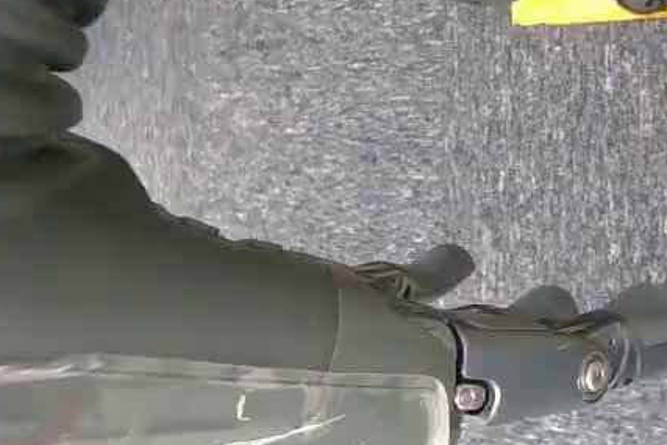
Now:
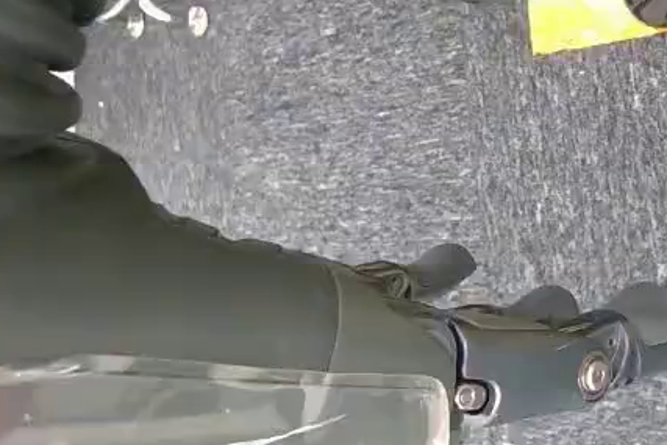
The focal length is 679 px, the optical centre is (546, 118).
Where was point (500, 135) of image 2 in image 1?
[471, 100]
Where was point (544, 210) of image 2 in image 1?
[506, 178]
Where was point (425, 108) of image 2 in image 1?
[400, 65]
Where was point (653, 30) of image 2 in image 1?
[632, 15]
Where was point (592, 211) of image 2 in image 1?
[554, 185]
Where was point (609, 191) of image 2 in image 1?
[572, 167]
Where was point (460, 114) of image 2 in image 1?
[433, 75]
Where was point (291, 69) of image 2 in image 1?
[268, 9]
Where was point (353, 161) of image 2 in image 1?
[323, 109]
